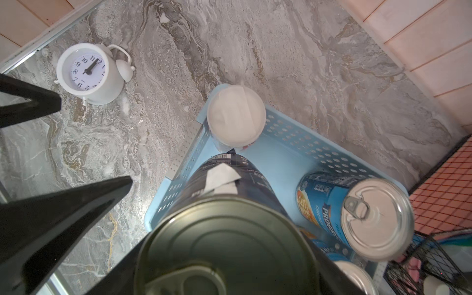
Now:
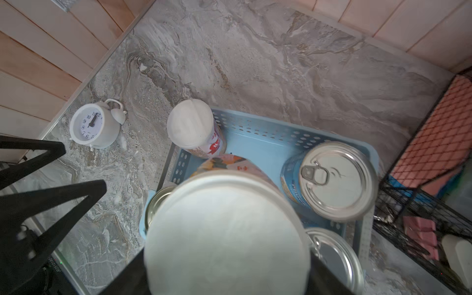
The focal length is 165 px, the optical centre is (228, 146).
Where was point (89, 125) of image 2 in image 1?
[85, 71]
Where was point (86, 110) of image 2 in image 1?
[83, 51]
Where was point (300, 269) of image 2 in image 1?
moved
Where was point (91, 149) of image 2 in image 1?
[84, 103]
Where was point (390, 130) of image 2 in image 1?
[404, 170]
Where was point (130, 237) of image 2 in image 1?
[119, 216]
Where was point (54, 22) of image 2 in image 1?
out of view
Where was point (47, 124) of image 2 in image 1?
[16, 48]
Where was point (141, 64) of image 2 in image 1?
[163, 14]
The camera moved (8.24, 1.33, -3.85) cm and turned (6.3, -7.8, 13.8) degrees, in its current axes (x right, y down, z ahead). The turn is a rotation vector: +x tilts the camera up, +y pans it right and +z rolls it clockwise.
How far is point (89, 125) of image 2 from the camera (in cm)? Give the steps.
In image 1: (85, 71)
Lens distortion: small, but non-square pixels can throw off triangulation
Depth ~ 36.2 cm
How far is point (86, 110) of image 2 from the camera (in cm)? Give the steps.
In image 1: (83, 51)
Lens distortion: small, but non-square pixels can throw off triangulation
Depth ~ 36.7 cm
